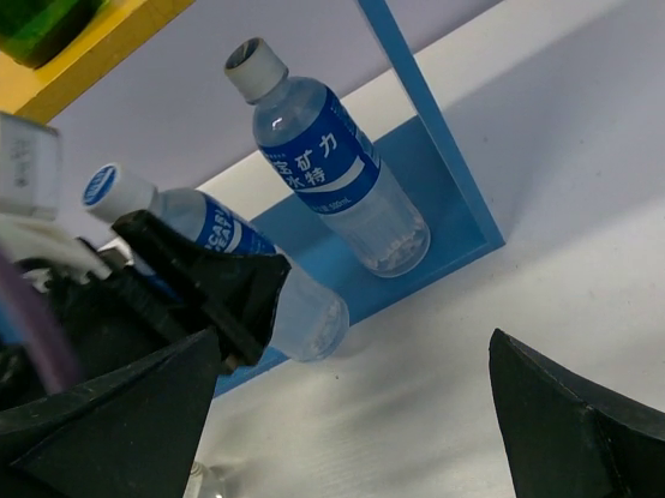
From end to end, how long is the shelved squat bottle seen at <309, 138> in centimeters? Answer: 20.8 centimetres
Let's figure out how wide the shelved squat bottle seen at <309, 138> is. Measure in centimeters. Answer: 6.0 centimetres
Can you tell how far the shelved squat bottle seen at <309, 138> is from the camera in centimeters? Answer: 28.6 centimetres
